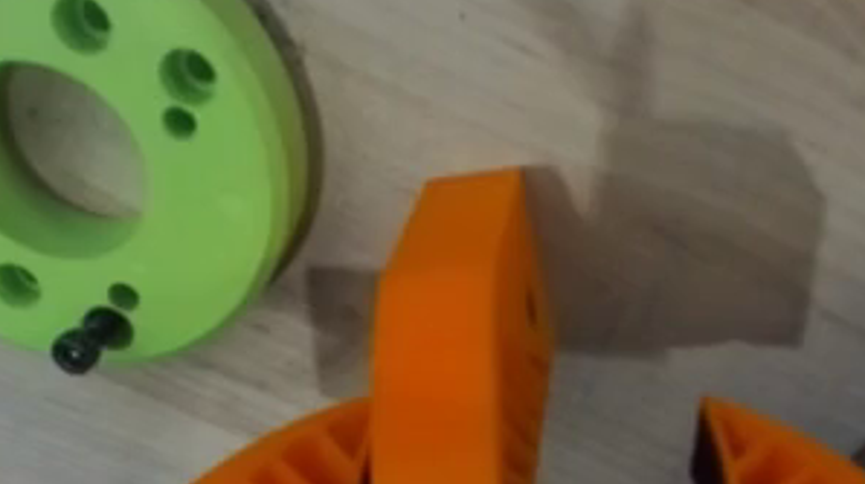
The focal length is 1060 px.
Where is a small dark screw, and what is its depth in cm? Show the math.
Pixel: (105, 331)
Edge pixels: (56, 364), (125, 316)
Size in the image = sqrt((125 - 56)^2 + (364 - 316)^2) = 84 px
Physical size: about 1.6 cm
Distance = focal length * physical size / size in the image = 1060 * 1.6 / 84 = 20.2 cm
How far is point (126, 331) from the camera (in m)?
0.210
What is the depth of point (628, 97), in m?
0.196
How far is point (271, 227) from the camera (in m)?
0.197
